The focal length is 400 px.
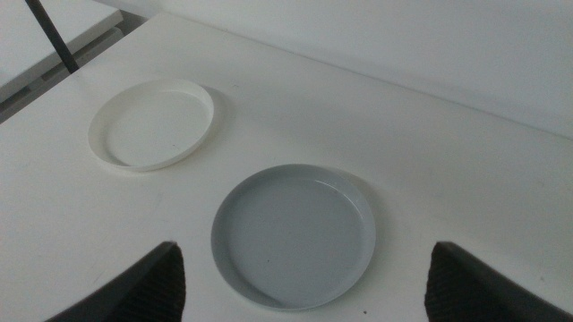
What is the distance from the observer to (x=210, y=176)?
1.787 ft

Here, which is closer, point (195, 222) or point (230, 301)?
point (230, 301)

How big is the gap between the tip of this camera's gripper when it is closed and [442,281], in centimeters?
3.7

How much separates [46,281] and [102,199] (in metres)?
0.119

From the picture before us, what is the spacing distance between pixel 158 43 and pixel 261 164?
0.382m

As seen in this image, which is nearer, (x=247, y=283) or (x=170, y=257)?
(x=170, y=257)

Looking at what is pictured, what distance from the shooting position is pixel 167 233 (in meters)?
0.495

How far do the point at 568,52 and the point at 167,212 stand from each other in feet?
1.687

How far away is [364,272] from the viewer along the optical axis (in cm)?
43.4

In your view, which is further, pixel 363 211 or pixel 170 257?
pixel 363 211

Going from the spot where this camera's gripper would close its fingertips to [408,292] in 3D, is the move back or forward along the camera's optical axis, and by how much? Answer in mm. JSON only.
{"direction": "forward", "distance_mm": 297}

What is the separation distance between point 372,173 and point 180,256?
429 millimetres

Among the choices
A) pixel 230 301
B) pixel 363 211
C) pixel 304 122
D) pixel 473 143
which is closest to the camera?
pixel 230 301

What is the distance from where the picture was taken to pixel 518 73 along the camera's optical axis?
20.36 inches

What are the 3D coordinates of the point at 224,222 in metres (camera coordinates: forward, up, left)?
(0.484, -0.071, 0.067)

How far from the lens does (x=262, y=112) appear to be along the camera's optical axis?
24.12 inches

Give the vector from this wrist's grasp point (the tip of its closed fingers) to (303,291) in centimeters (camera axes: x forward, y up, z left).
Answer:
(30.7, -10.3, -1.6)

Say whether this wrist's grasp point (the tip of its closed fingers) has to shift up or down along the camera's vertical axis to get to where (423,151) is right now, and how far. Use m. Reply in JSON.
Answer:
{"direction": "up", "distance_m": 0.047}

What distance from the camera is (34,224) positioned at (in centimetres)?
53.0

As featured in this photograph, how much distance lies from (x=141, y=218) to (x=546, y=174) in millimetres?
499

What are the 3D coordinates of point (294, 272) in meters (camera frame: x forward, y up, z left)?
(0.441, -0.119, -0.015)

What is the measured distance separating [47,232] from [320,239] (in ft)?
1.140

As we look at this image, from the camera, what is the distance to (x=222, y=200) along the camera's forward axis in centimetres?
51.4

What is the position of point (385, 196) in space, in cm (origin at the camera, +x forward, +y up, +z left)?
(49.3, -4.1, -12.8)

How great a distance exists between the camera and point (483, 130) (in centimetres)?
54.1

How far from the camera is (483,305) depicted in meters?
0.090

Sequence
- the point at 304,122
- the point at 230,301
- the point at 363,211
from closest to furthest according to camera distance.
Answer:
the point at 230,301, the point at 363,211, the point at 304,122
